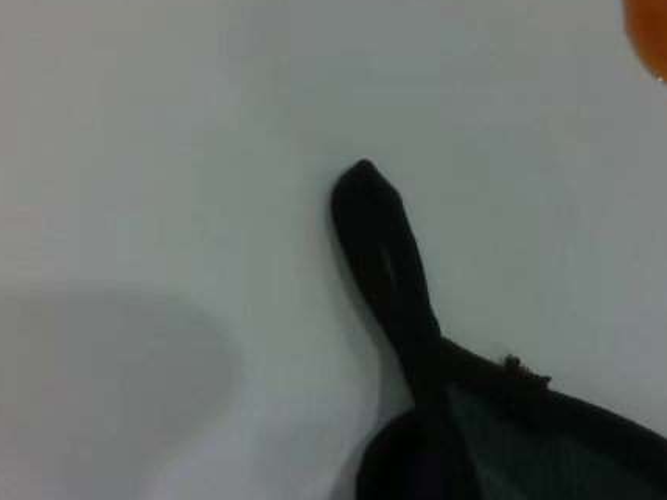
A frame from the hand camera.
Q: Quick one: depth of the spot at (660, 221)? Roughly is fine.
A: Roughly 23 cm.
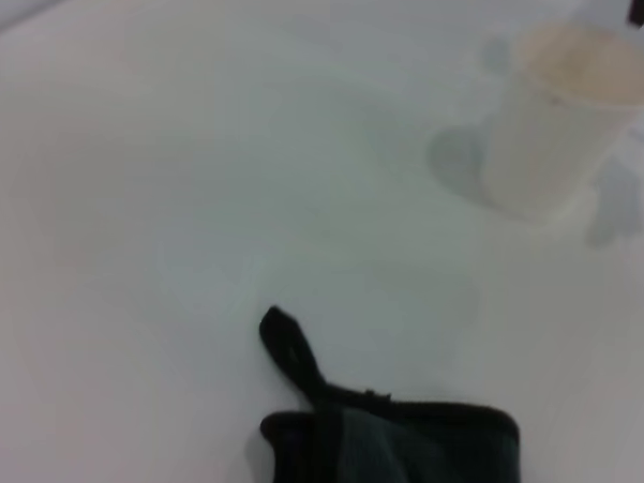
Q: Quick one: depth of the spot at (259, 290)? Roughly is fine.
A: Roughly 29 cm.
